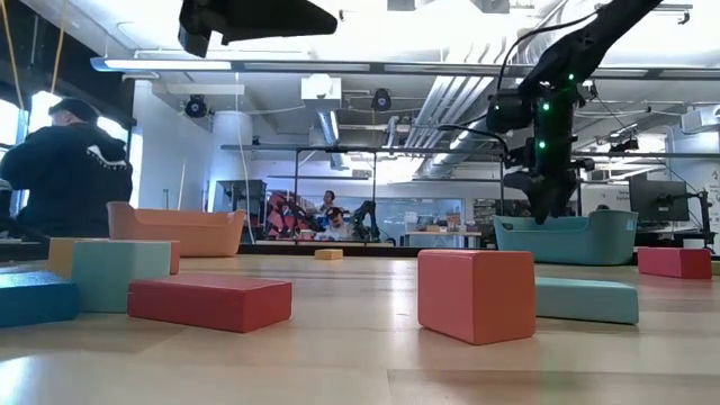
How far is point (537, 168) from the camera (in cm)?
59.9
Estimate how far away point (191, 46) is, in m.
0.26
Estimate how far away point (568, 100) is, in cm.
54.6
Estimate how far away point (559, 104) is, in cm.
55.1
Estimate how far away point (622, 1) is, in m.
0.50
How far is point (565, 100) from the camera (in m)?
0.55
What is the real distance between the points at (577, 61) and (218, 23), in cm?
50.9
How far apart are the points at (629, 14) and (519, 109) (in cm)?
18.0
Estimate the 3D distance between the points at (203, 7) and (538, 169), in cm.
53.9
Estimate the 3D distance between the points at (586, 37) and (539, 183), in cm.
22.0
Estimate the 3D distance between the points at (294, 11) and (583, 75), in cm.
50.7
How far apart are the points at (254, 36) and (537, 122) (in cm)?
48.4
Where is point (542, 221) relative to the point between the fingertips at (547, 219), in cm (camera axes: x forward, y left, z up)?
-2.1, 1.8, -0.1
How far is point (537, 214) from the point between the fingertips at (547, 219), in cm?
3.4
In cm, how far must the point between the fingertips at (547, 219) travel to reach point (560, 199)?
4.1
